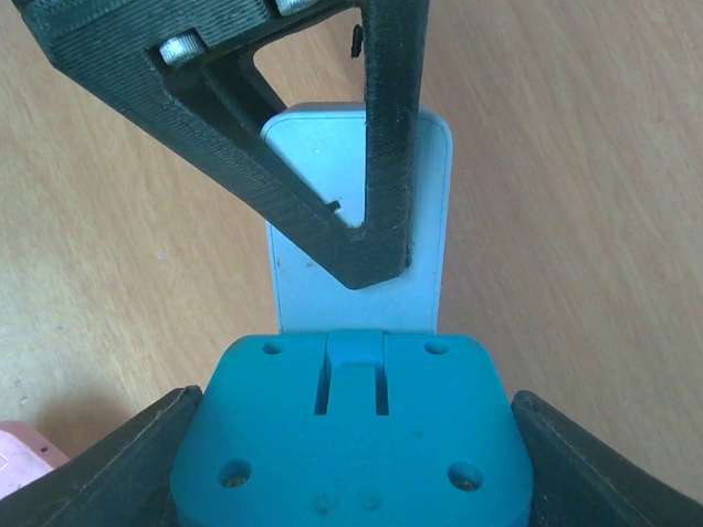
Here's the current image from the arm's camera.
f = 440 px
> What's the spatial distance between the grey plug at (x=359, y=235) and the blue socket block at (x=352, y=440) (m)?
0.044
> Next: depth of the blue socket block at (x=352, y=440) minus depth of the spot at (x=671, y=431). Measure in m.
-0.230
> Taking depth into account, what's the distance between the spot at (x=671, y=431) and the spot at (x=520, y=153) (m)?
0.227
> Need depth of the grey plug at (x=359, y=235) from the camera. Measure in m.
0.100
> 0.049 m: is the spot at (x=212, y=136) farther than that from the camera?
Yes.
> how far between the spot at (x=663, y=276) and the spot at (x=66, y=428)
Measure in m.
0.405
